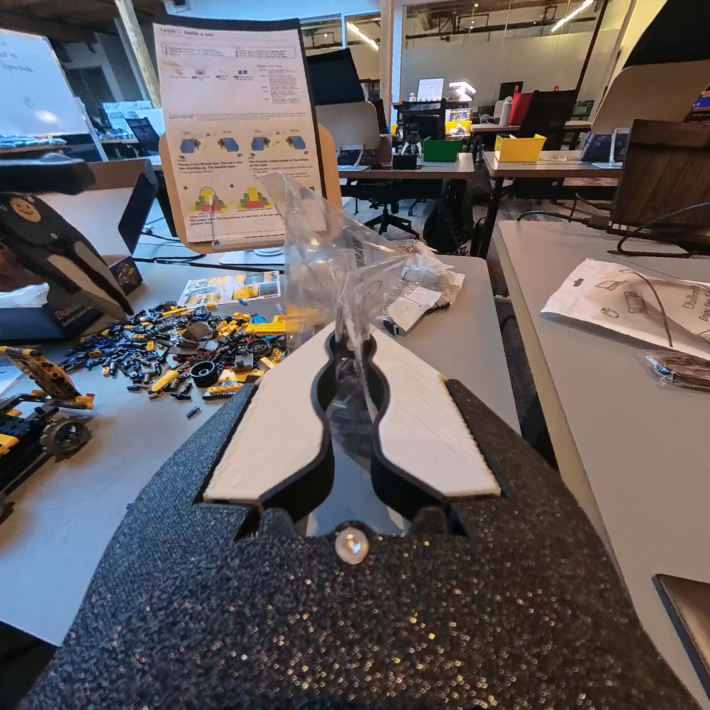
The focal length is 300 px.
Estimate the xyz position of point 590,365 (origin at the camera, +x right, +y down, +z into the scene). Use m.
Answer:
(0.218, 0.010, 0.276)

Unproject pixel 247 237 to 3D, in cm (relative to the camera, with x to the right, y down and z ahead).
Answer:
(-22.0, -24.0, 61.1)

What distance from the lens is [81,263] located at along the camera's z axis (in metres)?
0.363

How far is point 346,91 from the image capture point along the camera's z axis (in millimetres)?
1425

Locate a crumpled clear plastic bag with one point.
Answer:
(338, 246)

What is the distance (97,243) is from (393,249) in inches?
30.87

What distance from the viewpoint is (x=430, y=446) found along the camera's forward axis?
0.075 metres

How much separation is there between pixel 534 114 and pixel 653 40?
2.196m

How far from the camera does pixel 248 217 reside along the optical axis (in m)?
0.612

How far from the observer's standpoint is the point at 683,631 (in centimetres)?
13.5

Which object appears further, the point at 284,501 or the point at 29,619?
the point at 29,619

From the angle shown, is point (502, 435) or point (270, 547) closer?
point (270, 547)

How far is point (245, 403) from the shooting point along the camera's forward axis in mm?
87

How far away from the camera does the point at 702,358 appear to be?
0.865 ft

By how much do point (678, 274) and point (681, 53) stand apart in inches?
57.46

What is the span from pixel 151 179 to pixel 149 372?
54.6 centimetres

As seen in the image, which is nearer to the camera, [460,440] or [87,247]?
[460,440]

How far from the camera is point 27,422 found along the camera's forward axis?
0.988 feet
